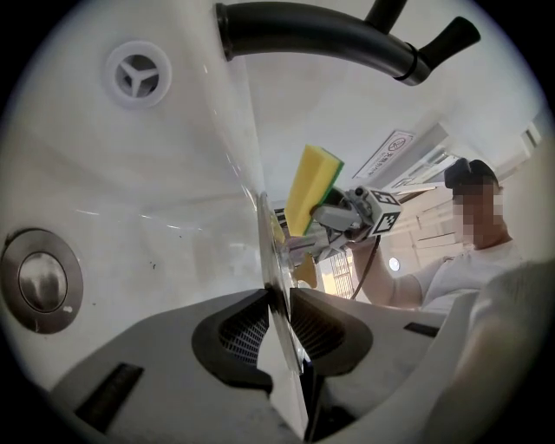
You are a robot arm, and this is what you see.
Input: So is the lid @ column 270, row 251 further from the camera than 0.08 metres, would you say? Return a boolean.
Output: true
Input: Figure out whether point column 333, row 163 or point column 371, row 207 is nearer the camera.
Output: point column 333, row 163
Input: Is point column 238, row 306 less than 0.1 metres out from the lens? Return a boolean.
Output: true
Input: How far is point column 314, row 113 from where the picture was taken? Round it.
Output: 0.18 metres
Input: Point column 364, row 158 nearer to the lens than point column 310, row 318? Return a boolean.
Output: false
